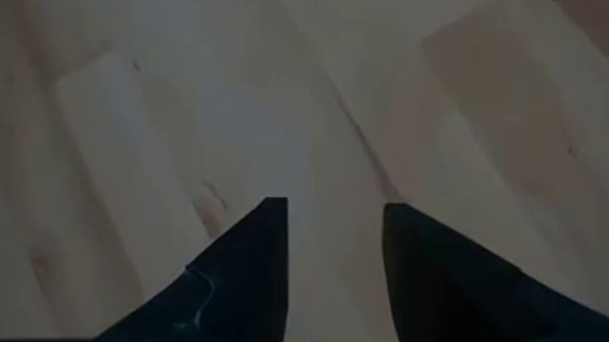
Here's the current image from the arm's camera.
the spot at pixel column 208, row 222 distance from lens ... 11.4 in.
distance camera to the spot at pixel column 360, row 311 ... 10.9 in.
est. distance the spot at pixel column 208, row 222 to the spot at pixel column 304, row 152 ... 2.4 in.
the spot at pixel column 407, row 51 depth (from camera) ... 11.3 in.
